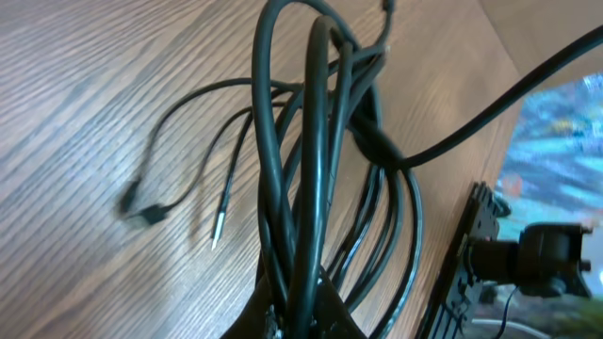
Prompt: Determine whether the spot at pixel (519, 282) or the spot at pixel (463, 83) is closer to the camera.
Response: the spot at pixel (519, 282)

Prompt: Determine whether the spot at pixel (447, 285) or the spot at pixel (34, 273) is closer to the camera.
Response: the spot at pixel (34, 273)

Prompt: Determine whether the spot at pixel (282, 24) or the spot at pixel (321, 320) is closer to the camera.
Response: the spot at pixel (321, 320)

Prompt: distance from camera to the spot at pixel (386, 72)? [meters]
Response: 0.483 meters

